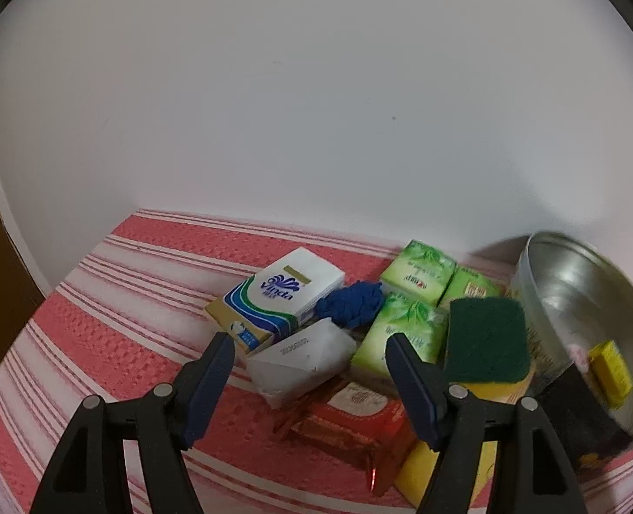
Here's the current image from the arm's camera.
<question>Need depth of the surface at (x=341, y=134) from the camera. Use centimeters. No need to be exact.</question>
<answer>Somewhere near 24 centimeters.</answer>
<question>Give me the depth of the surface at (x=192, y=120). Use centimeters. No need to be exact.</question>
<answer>The surface at (x=192, y=120) sits about 25 centimeters away.</answer>
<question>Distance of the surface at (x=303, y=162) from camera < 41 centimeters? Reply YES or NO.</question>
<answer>YES</answer>
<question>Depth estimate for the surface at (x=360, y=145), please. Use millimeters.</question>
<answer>Maybe 248 millimeters.</answer>
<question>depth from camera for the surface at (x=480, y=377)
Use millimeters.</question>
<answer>The surface at (x=480, y=377) sits about 116 millimeters away.</answer>
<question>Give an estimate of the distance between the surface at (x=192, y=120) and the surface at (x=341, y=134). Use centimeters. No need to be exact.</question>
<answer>Roughly 17 centimeters in a straight line.</answer>
